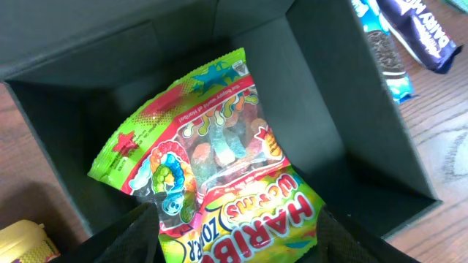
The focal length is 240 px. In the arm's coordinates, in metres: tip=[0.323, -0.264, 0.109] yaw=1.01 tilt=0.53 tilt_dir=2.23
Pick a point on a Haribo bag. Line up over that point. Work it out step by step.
Haribo bag: pixel (192, 156)
Spot straight below the gripper: (211, 180)
Offset right in the image ≈ -0.015 m
Offset up in the image ≈ 0.018 m
Image right, in the arm's axes = (cos(yaw), sin(yaw)) = (cos(1.01), sin(1.01)) = (0.532, 0.847)
Image up, in the arm's axes = (-sin(yaw), cos(yaw)) = (-0.847, 0.532)
Move = offset right · image right + offset up · image up = -0.015 · (0.532, 0.847) + 0.018 · (-0.847, 0.532) = (-0.023, -0.003) m
Target = tip + move = (0.323, -0.264) + (-0.023, -0.003) = (0.300, -0.267) m
Distance to move = √((-0.023)² + (-0.003)²) = 0.023 m
Lined up to begin with (within 0.02 m)? 0.023 ≥ 0.02, so no
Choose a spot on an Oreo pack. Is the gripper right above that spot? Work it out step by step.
Oreo pack: pixel (374, 23)
Spot straight below the gripper: (211, 180)
Offset right in the image ≈ 0.130 m
Offset up in the image ≈ 0.129 m
Image right, in the arm's axes = (cos(yaw), sin(yaw)) = (cos(1.01), sin(1.01)) = (0.532, 0.847)
Image up, in the arm's axes = (-sin(yaw), cos(yaw)) = (-0.847, 0.532)
Move = offset right · image right + offset up · image up = 0.130 · (0.532, 0.847) + 0.129 · (-0.847, 0.532) = (-0.040, 0.179) m
Target = tip + move = (0.323, -0.264) + (-0.040, 0.179) = (0.283, -0.085) m
Distance to move = √((-0.040)² + 0.179²) = 0.183 m
Lined up (within 0.02 m)? 0.183 ≥ 0.02, so no
